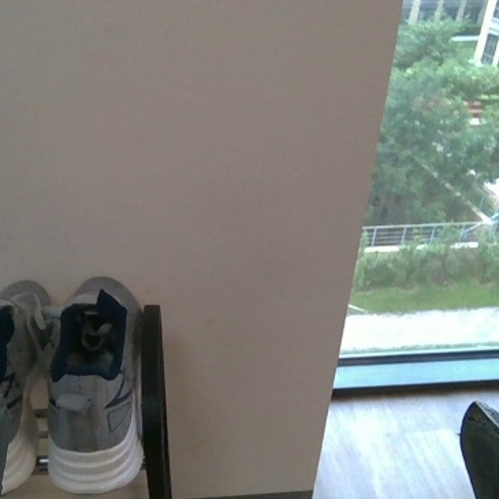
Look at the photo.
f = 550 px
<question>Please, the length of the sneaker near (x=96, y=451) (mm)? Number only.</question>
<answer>222</answer>
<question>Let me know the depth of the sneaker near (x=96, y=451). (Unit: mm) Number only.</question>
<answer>484</answer>
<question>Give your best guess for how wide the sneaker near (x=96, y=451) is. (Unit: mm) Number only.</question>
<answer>74</answer>
